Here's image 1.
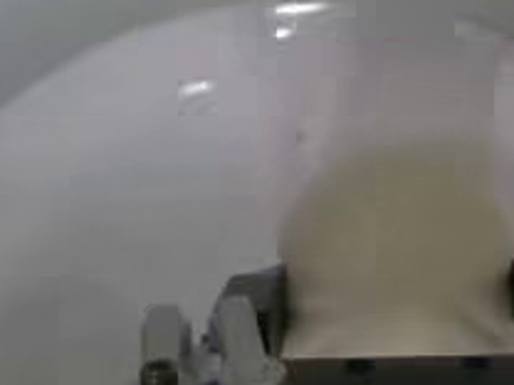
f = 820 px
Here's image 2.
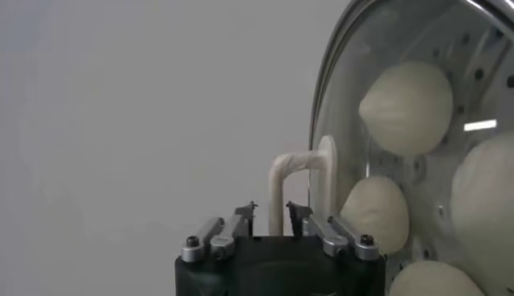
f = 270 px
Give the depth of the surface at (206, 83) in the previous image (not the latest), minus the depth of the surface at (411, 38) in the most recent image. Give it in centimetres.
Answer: 5.8 cm
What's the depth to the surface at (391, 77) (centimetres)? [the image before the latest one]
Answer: 26.5 cm
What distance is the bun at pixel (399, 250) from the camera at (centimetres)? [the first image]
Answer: 22.7 cm
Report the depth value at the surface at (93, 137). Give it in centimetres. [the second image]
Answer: 47.6 cm
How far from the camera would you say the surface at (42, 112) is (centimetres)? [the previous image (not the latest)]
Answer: 26.8 cm
